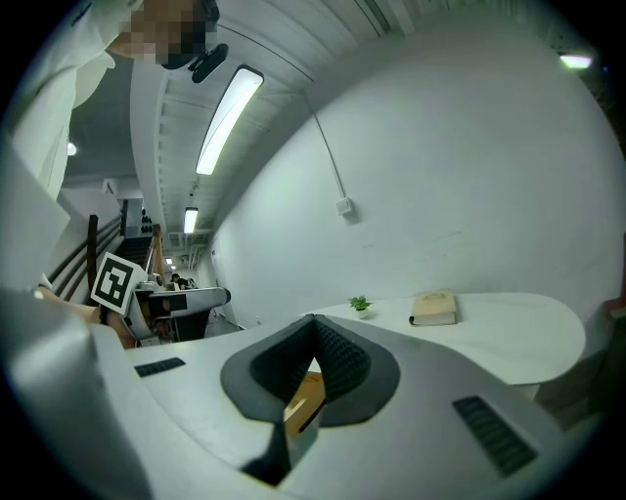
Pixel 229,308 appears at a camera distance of 125.9 in.
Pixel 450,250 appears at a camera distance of 22.1 in.
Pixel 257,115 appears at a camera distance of 49.4 in.
